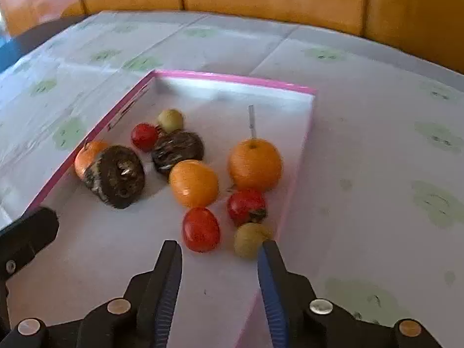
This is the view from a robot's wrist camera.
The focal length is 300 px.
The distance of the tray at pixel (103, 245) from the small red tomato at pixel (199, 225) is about 8.2 centimetres.
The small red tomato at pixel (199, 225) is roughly 2.5 centimetres across.
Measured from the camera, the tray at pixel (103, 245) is 21.5 centimetres away.
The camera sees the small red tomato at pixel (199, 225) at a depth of 19.4 centimetres.
